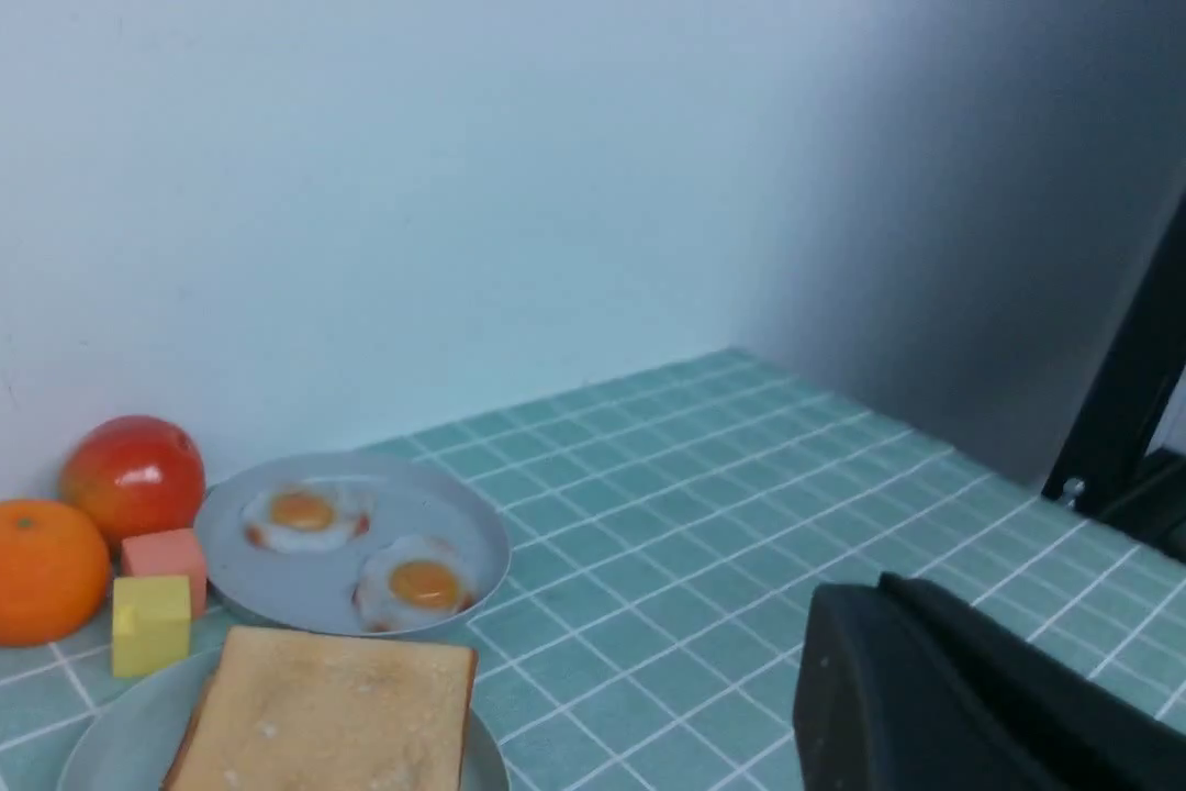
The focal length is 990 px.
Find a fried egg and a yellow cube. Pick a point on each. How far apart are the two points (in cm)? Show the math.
Fried egg: pixel (412, 591), depth ≈ 57.2 cm
Yellow cube: pixel (148, 597), depth ≈ 49.8 cm
Offset across the image ≈ 12.6 cm
Depth offset = 57.2 - 49.8 = 7.4 cm
Distance = √(offset across the image² + depth offset²) = √(12.6² + 7.4²) = 14.6 cm
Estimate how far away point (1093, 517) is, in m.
0.84
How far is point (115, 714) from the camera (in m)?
0.46
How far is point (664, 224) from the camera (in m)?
0.84
